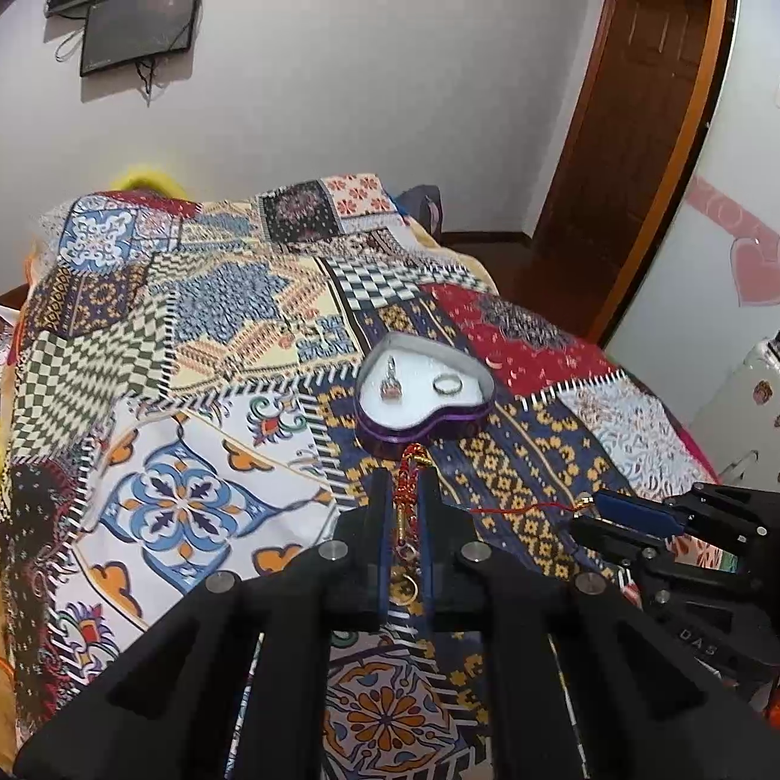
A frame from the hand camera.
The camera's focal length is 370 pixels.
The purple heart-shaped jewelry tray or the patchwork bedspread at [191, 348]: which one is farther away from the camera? The patchwork bedspread.
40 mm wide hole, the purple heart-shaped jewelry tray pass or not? Nope.
